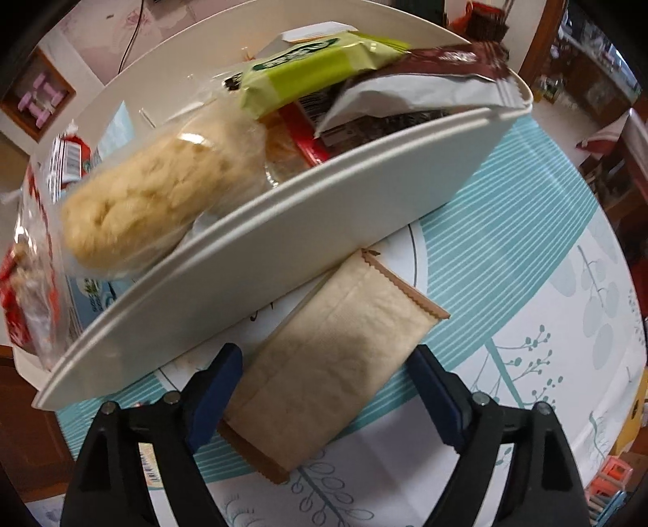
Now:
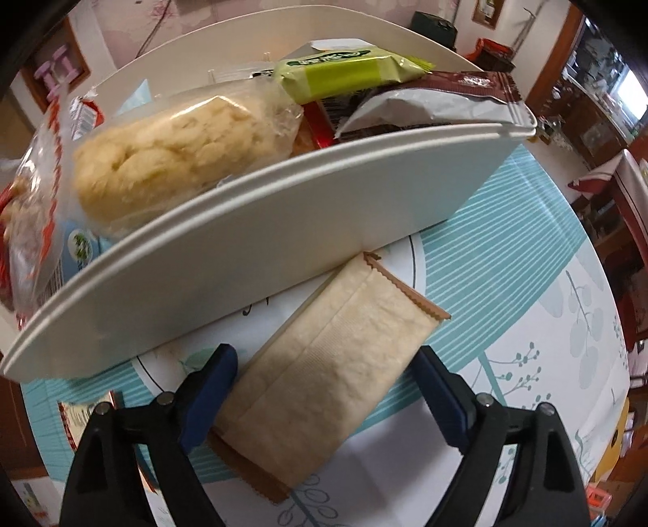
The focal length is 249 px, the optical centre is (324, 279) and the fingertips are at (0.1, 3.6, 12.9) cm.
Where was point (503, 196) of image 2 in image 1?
[508, 169]
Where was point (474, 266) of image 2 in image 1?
[480, 248]
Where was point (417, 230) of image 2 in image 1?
[417, 218]
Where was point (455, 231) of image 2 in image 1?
[458, 213]
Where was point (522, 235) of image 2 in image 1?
[530, 210]
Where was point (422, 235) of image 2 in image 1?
[422, 222]
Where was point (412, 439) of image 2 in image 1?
[417, 429]
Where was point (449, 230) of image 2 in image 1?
[451, 213]
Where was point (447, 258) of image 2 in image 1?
[450, 244]
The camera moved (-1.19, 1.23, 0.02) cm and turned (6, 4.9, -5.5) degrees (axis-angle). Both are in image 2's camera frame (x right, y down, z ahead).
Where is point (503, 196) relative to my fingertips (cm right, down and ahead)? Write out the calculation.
Same point in image 1: (508, 169)
Lens distortion: too large to triangulate
Depth ~ 15.3 cm
Right of the camera ~ 14.4 cm
Down from the camera ~ -6.6 cm
Offset = (right, down, depth) - fingertips = (14.4, -6.6, 15.3) - (0.1, 3.6, 12.9) = (14.3, -10.2, 2.4) cm
Between the fingers? no
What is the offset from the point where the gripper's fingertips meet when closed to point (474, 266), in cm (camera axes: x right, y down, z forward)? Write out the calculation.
Same point in image 1: (480, 248)
Lens distortion: noticeable, but triangulation still works here
Without the rotation = (480, 248) rotated by (-6, -4.9, 5.5) degrees = (452, 288)
Parallax in x = 452 - 474 = -22 px
Pixels from centre = 452 - 324 = 128 px
Depth = (focal length * move right - pixels from centre * move ahead) / parallax = (249 * (-1.19) - 128 * 0.02) / (-22) = (-296.31 - 2.56) / (-22) = -298.87 / (-22) = 13.6 cm
Right of the camera ~ 9.5 cm
Down from the camera ~ -0.8 cm
Offset = (right, down, depth) - fingertips = (9.5, -0.8, 13.6) - (0.1, 3.6, 12.9) = (9.4, -4.4, 0.7) cm
Between the fingers? no
